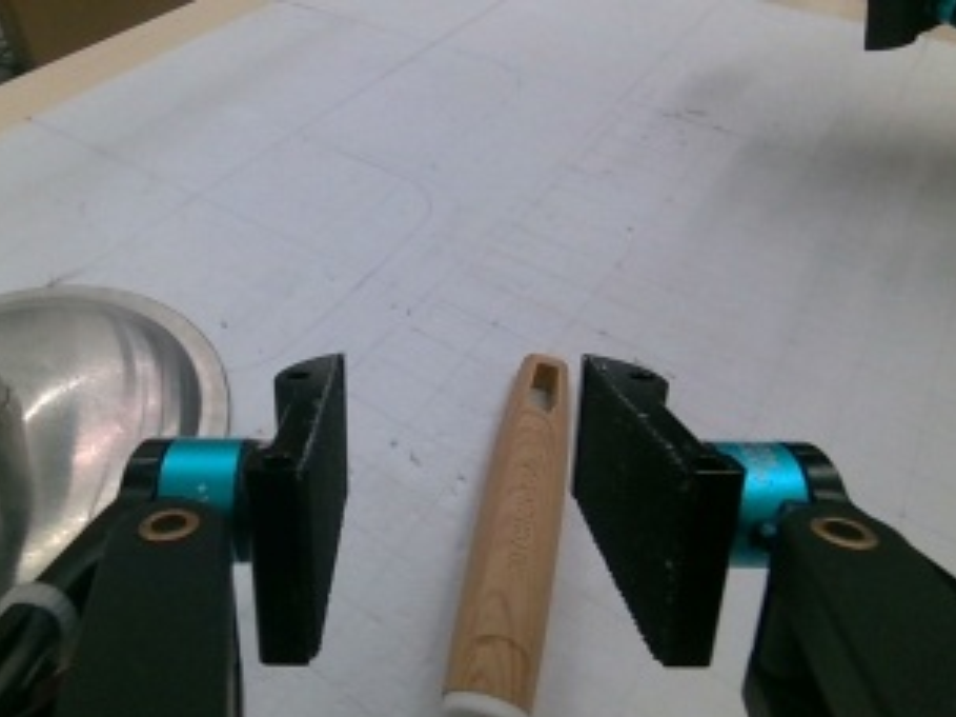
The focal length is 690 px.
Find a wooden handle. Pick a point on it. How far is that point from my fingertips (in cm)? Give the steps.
Where the fingertips would meet: at (456, 424), depth ~ 11.4 cm
Wooden handle: at (515, 541), depth ~ 18.3 cm
Forward = object depth - fingertip depth = 18.3 - 11.4 = 6.9 cm
Right of the fingertips ~ 2.2 cm
Down from the fingertips ~ 3.6 cm
Distance = sqrt(forward**2 + right**2 + down**2) = sqrt(6.9**2 + 2.2**2 + 3.6**2) = 8.1 cm
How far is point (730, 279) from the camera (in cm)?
28.1
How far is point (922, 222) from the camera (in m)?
0.307
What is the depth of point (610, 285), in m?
0.278
